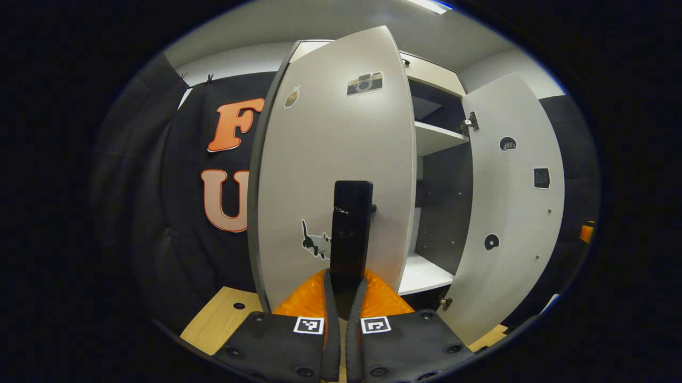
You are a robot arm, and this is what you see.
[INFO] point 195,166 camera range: 32.5 centimetres
